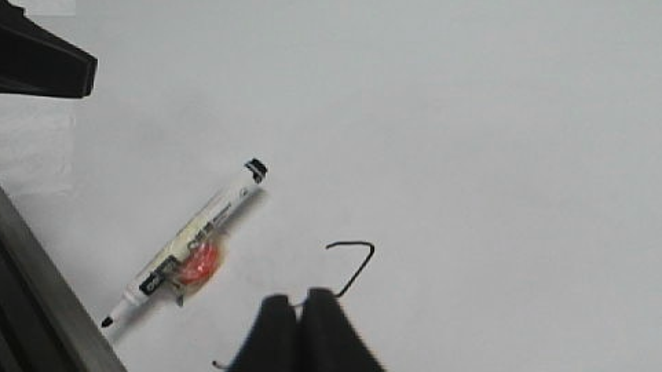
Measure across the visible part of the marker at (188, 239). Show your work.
Physical size ≈ 13.7 cm
Endpoints: (102, 327), (263, 164)
Apparent size = √((263 - 102)² + (327 - 164)²) = 229 px
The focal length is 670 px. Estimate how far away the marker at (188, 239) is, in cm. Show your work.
Distance = focal length × physical size / apparent size = 670 × 13.7 / 229 = 40.1 cm
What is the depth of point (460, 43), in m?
0.443
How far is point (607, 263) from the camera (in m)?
0.315
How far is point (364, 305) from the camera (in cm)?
35.8
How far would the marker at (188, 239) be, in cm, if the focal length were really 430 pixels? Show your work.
Distance = focal length × physical size / apparent size = 430 × 13.7 / 229 = 25.7 cm
